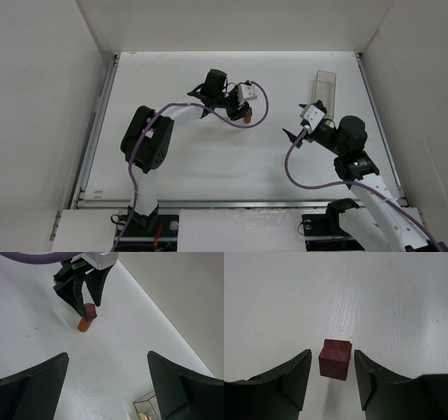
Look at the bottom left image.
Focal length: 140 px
How far to the side of the end effector does the dark brown cube at x=89, y=311 lie?
Answer: Around 0.048 m left.
What is the current distance between the fingertips and the upright orange-brown cylinder at x=84, y=325?
Answer: 0.233 m, roughly.
Estimate the camera's range to the dark brown cube at x=89, y=311.
Answer: 0.329 m, roughly.
